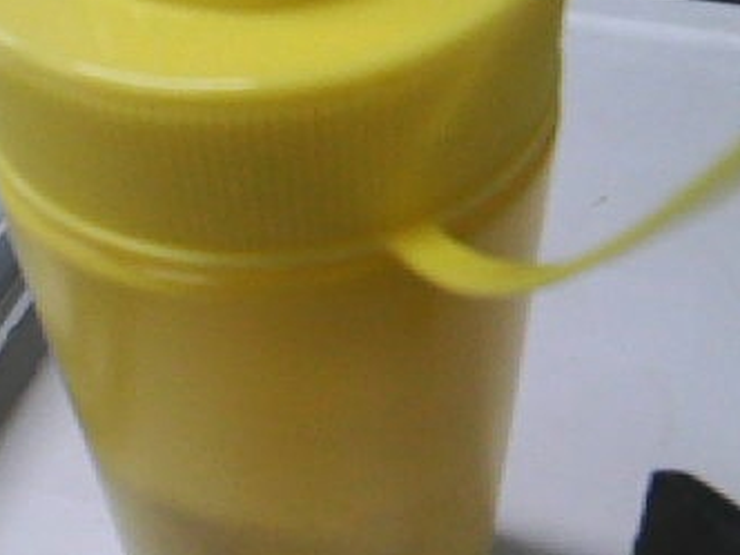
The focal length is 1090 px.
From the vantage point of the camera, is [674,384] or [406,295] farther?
[674,384]

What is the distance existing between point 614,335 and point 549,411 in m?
0.030

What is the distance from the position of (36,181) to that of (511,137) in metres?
0.044

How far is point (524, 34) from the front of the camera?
93 mm

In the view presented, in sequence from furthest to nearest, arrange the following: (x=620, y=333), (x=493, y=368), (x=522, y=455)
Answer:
(x=620, y=333), (x=522, y=455), (x=493, y=368)

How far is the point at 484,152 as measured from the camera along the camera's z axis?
0.097 meters

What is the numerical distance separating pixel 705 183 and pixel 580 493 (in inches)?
4.12

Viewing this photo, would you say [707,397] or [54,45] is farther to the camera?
[707,397]

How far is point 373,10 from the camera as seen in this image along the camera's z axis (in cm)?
9.0

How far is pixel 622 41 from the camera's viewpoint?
360 mm

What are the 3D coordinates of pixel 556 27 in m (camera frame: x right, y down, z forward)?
(0.016, -0.022, 0.099)

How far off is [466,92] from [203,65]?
0.072 feet

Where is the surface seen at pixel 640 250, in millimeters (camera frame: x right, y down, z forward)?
(71, -7, 299)

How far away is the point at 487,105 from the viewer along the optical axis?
9.4 centimetres

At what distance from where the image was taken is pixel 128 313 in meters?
0.107

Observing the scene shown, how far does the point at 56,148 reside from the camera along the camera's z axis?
3.73 inches

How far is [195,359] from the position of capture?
10.9 centimetres

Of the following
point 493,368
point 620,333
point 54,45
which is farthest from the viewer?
point 620,333

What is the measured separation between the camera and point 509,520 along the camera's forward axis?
0.244m

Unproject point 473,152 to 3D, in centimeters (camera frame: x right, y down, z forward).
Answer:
(0.9, -1.1, 9.6)

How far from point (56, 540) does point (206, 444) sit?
134 millimetres

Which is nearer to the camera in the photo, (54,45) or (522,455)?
(54,45)
